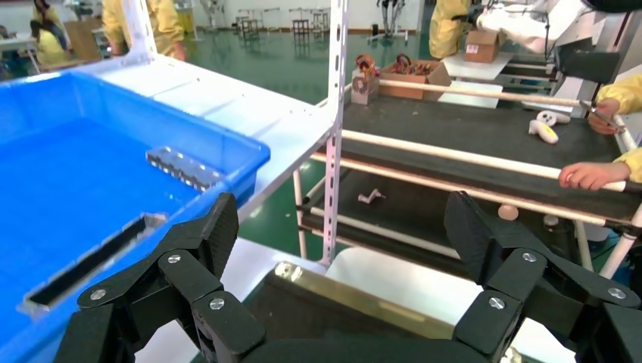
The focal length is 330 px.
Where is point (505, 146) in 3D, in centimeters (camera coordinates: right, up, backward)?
(67.1, 14.3, -119.7)

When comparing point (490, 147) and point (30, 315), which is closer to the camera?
point (30, 315)

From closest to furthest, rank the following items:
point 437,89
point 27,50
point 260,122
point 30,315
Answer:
point 30,315
point 260,122
point 437,89
point 27,50

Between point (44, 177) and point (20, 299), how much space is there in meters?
0.18

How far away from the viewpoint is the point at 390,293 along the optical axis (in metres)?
0.66

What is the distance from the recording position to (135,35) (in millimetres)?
714

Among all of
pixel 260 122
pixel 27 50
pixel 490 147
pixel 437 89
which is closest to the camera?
pixel 260 122

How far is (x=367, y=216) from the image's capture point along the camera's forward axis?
145.6 cm

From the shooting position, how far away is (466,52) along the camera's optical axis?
9.074ft

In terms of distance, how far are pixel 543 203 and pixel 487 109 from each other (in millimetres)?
712

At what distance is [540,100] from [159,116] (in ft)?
5.16

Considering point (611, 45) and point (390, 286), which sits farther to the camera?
point (611, 45)

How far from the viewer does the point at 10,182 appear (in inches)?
15.16

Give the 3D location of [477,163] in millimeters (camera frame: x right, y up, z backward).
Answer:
(503, 71, -1063)

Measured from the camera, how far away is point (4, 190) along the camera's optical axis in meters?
0.37

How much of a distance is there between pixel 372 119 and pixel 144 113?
110.0cm

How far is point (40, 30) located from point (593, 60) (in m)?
5.75

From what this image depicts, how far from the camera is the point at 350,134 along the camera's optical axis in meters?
1.14

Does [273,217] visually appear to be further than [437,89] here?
Yes

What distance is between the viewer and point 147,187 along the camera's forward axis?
1.352 feet

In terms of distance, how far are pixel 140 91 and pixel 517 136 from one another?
4.149ft

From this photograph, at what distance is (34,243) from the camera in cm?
32.4

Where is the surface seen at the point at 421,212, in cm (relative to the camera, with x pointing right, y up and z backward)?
(44.7, -12.0, -148.0)
